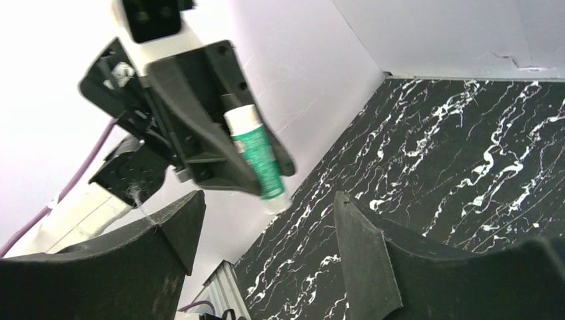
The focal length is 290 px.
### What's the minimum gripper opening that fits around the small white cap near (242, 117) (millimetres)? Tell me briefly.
The width of the small white cap near (242, 117) is 20 mm.

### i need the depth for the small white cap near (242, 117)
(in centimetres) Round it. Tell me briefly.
The depth of the small white cap near (242, 117) is 18 cm.

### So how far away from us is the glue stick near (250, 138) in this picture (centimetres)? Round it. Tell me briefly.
From the viewpoint of this photo, the glue stick near (250, 138) is 18 cm away.

